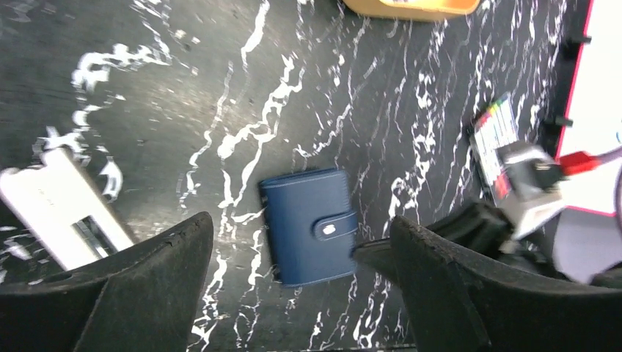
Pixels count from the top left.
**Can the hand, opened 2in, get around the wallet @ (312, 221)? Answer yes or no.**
no

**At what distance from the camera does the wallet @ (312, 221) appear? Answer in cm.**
29

